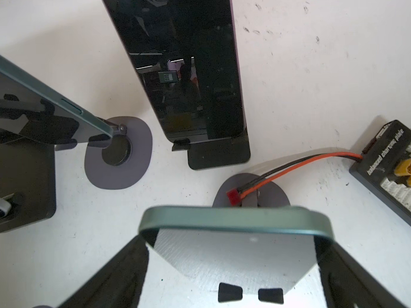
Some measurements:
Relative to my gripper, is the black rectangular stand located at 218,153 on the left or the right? Left
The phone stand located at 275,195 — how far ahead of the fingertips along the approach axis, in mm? 97 millimetres
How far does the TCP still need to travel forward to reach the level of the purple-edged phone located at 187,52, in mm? 75 millimetres
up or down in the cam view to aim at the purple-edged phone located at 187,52 Up
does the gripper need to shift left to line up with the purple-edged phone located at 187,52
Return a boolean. True
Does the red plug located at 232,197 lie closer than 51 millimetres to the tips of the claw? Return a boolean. False
